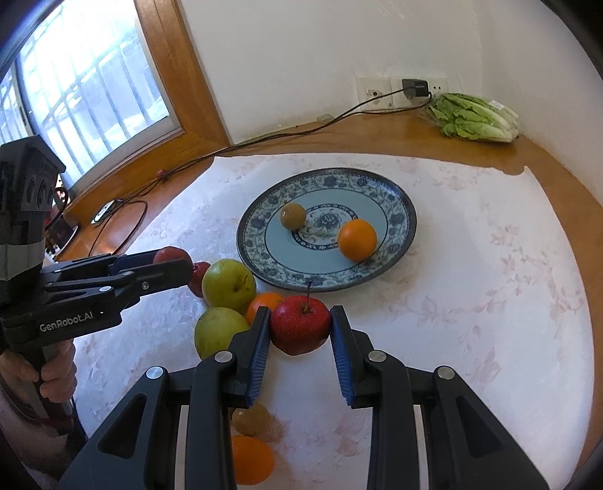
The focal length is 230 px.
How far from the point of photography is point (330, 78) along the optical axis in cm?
42.0

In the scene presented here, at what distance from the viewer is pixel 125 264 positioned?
145mm

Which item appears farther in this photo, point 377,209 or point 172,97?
point 172,97

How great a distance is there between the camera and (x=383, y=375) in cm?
6.5

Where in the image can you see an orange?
(264, 303)

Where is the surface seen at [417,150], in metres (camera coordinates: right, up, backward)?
(0.190, 0.173, -0.319)

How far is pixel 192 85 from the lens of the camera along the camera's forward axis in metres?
0.373

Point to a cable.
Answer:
[286, 133]

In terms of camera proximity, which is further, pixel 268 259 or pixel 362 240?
pixel 268 259

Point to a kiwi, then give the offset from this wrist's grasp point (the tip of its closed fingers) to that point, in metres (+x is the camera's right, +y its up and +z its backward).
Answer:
[250,418], offset (-0.033, -0.064, 0.014)

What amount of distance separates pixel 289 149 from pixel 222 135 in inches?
7.95

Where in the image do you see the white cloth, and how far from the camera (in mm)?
(471,301), 145 mm

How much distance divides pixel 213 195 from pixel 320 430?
33.6cm

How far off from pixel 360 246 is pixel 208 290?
0.398ft

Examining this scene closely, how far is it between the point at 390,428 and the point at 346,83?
0.598 metres

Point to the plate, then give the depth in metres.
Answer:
[399, 211], 0.212 metres

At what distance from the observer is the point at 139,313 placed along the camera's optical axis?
21.3 centimetres

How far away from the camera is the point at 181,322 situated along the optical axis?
0.195 meters

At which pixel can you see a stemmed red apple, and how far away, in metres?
(300, 324), 0.101 metres

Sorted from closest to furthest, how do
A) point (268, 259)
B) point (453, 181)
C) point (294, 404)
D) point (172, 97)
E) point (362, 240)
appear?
point (294, 404) → point (362, 240) → point (268, 259) → point (453, 181) → point (172, 97)

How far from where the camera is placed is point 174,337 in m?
0.185

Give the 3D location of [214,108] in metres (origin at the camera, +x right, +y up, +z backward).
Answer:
(-0.202, 0.340, -0.431)

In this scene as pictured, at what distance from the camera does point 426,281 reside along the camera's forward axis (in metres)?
0.169
